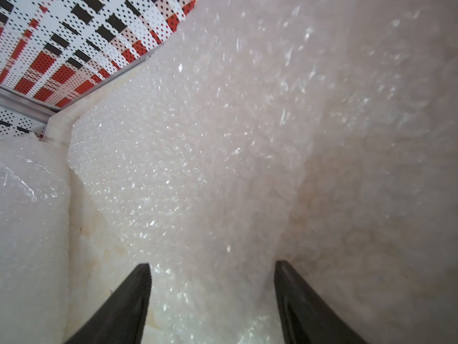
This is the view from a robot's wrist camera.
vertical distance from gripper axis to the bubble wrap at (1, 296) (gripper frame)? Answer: 0.086m down
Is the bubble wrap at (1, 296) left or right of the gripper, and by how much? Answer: 0.191m left
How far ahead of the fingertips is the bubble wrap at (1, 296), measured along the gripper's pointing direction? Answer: approx. 0.044m
